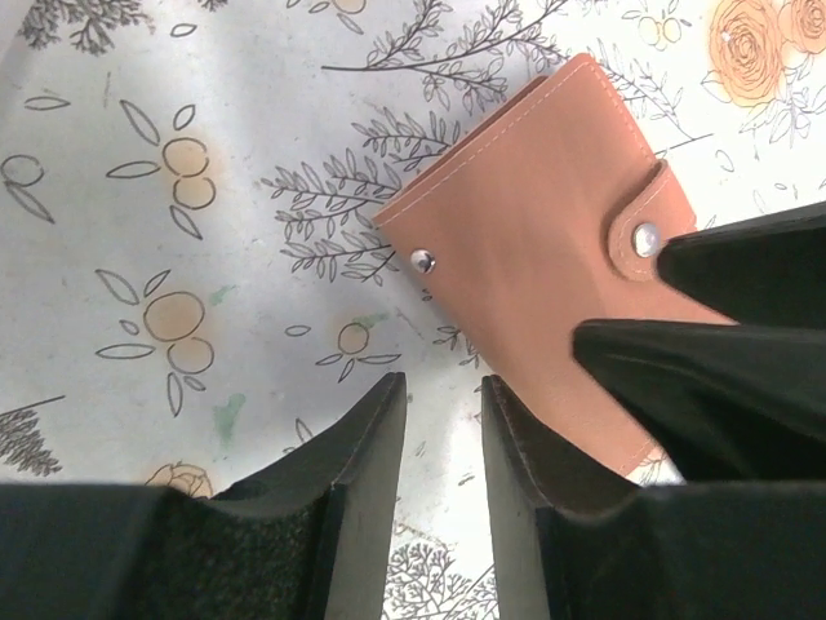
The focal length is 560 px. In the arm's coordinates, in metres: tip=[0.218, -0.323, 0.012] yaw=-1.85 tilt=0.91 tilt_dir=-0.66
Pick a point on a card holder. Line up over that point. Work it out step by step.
Card holder: pixel (531, 225)
Spot straight below the gripper: (430, 381)
Error right in the picture ≈ 0.021 m
Error up in the picture ≈ 0.042 m
Picture right, in the arm's axes = (cos(yaw), sin(yaw)) = (cos(-1.85), sin(-1.85)) = (-0.276, -0.961)
Picture up, in the arm's axes = (-sin(yaw), cos(yaw)) = (0.961, -0.276)
Move = error right × picture right + error up × picture up = 0.021 × (-0.276, -0.961) + 0.042 × (0.961, -0.276) = (0.035, -0.032) m
New position = tip + move = (0.218, -0.323) + (0.035, -0.032) = (0.253, -0.355) m
Length of the move = √(0.035² + (-0.032)²) = 0.047 m
Lined up before the move (within 0.02 m)? 0.047 ≥ 0.02, so no
